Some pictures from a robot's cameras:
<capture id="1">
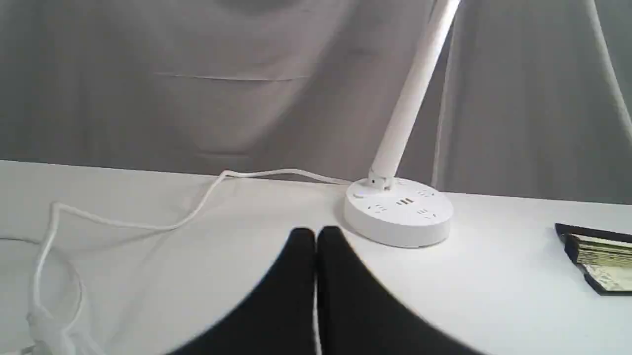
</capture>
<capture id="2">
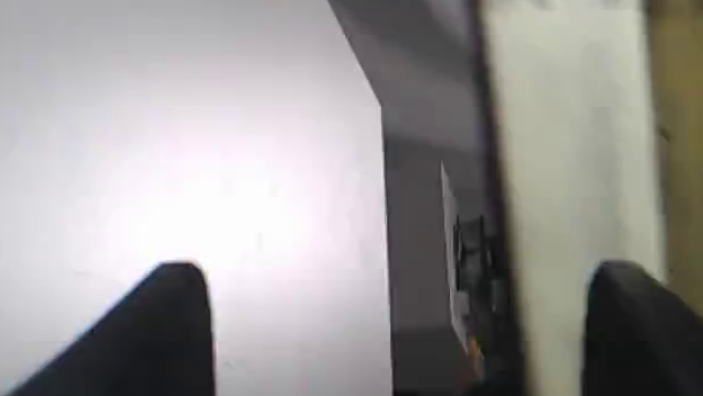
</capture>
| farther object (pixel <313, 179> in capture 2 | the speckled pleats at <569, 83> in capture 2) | pixel <313, 179> in capture 2 |
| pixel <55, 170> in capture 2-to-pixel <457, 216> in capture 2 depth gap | 208.7 cm |
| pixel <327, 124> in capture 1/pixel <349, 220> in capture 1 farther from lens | pixel <327, 124> in capture 1 |
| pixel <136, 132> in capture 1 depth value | 151.8 cm |
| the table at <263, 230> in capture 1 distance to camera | 56.6 cm |
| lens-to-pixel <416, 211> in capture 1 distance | 57.7 cm |
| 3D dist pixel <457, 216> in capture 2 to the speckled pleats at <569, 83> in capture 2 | 224.9 cm |
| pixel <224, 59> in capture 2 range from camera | 44.2 cm |
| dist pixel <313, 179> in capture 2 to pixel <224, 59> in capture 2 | 14.0 cm |
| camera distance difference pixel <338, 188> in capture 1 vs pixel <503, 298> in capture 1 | 22.6 cm |
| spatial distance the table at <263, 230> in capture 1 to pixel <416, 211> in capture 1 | 19.8 cm |
